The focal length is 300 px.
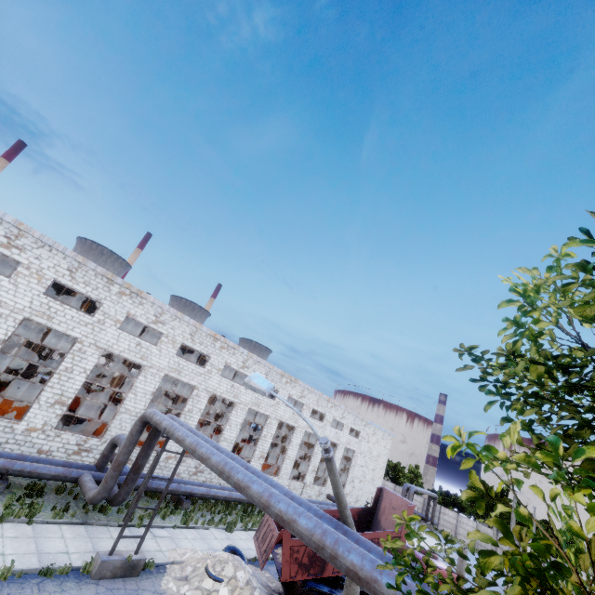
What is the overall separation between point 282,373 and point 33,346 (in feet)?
83.3

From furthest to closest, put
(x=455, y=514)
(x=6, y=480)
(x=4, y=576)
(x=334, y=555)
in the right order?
(x=455, y=514) > (x=6, y=480) > (x=4, y=576) > (x=334, y=555)

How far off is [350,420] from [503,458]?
4137cm

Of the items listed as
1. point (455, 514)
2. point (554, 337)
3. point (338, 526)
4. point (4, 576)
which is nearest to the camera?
point (554, 337)

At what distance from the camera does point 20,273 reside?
54.1ft

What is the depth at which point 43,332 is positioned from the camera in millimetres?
30750

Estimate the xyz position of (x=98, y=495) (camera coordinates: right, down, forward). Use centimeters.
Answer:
(-881, 877, 1315)

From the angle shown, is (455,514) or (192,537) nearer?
(192,537)

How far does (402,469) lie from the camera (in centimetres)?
6738

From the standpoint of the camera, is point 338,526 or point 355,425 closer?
point 338,526

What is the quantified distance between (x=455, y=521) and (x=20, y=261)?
6906 cm

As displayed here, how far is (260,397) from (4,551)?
1983 centimetres

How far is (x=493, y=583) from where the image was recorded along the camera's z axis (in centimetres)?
287

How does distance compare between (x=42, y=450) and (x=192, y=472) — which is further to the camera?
(x=192, y=472)

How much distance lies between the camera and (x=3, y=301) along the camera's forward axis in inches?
630

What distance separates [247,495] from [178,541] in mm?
10295

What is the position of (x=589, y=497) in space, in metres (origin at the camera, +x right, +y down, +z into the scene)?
(1.56, 1.07, 1.59)

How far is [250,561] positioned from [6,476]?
12474 millimetres

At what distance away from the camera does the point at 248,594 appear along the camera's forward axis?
478 inches

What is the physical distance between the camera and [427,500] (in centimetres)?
5181

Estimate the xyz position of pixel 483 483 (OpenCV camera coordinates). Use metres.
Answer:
(33.27, 33.27, 53.09)

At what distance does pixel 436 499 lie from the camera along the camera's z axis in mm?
51000

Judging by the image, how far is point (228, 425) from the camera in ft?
85.8
